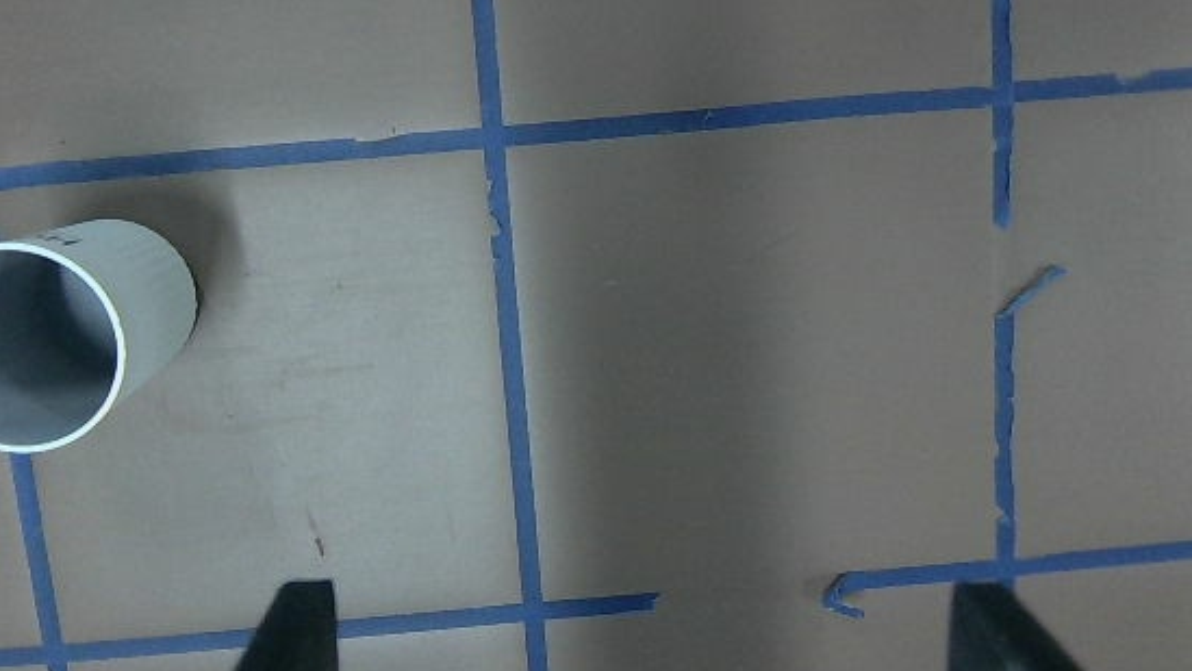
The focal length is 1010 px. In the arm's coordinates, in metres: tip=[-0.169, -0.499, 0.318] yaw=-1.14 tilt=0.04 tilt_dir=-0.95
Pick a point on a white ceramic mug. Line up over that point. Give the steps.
White ceramic mug: pixel (33, 333)
Spot straight below the gripper: (564, 295)
Offset right in the picture ≈ -0.242 m
Offset up in the picture ≈ -0.008 m
Picture right, in the arm's axes = (cos(yaw), sin(yaw)) = (cos(-1.14), sin(-1.14)) = (0.418, -0.909)
Picture up, in the arm's axes = (-sin(yaw), cos(yaw)) = (0.909, 0.418)
Move = offset right × picture right + offset up × picture up = -0.242 × (0.418, -0.909) + (-0.008) × (0.909, 0.418) = (-0.108, 0.217) m
New position = tip + move = (-0.169, -0.499) + (-0.108, 0.217) = (-0.277, -0.282) m
Length of the move = √((-0.108)² + 0.217²) = 0.242 m
Lined up to begin with (within 0.02 m)? 0.242 ≥ 0.02, so no
